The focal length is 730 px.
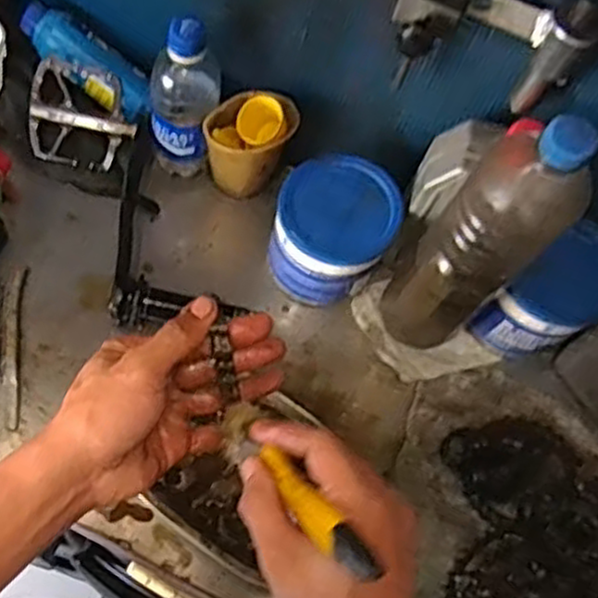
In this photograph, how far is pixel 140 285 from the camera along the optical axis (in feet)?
2.15

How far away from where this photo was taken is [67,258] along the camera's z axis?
0.70 m

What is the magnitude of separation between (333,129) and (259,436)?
387mm

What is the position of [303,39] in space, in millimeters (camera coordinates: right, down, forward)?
(-4, -211, 664)

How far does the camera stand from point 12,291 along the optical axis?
666 mm

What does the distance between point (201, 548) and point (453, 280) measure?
0.29 metres

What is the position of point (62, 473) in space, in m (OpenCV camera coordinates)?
(-0.130, 0.095, 0.377)

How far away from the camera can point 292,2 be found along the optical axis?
0.64 meters

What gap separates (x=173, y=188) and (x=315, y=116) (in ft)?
0.50

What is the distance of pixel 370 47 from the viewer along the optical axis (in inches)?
25.61

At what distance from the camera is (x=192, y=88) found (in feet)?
2.21

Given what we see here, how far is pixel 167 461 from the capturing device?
0.44 meters

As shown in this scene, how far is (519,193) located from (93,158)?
15.85 inches

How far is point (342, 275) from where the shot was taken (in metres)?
0.66

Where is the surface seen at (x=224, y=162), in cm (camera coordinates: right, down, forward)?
(-7.5, -12.4, 71.2)

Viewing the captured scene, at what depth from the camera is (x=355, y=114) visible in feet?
2.31

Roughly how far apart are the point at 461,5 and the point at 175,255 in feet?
1.05

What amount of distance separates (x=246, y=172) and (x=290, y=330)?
6.05 inches
